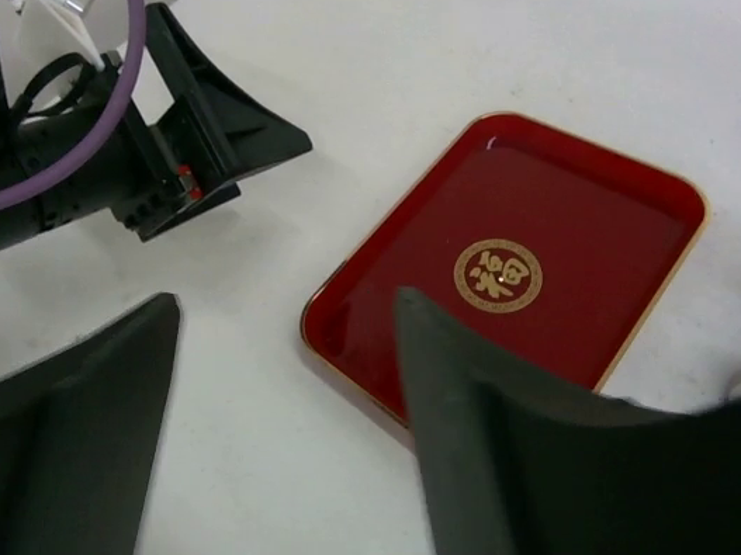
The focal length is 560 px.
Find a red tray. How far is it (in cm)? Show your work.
Pixel: (547, 239)
Edges: (409, 194), (616, 359)
Span in the image = sqrt((616 - 409)**2 + (359 - 194)**2) = 265 px
Physical span ~ 16.9 cm
Distance from the camera = focal length * physical span / span in the image = 560 * 16.9 / 265 = 35.7 cm
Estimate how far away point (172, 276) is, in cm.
42.8
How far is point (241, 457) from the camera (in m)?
0.336
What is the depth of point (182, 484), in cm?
33.4
